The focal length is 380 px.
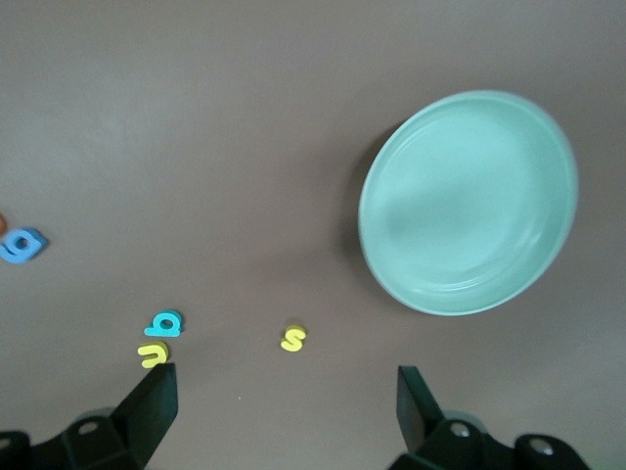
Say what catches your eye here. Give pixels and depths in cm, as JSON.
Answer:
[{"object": "round pale mint-green plate", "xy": [468, 202], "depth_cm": 35.0}]

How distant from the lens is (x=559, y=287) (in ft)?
1.274

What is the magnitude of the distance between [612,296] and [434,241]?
0.707 feet

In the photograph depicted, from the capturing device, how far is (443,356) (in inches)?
15.68

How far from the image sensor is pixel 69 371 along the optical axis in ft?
1.182

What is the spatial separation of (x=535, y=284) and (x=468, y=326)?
0.081 m

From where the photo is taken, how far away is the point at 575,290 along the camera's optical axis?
0.391 metres

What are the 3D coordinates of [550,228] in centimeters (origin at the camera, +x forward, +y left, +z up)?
(35.1, -22.0, 0.7)

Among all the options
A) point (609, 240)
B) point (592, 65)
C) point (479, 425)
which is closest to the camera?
point (592, 65)

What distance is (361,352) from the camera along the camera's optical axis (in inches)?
15.22

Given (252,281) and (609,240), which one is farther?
(609,240)

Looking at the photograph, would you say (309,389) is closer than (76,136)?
No

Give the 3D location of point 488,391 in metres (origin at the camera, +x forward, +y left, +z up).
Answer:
(0.417, -0.192, -0.171)

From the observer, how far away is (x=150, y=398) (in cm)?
12.5

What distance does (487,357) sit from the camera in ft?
1.325

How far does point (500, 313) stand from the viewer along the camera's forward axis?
0.390m

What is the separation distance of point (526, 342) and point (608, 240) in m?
0.132

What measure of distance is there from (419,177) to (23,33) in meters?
0.331
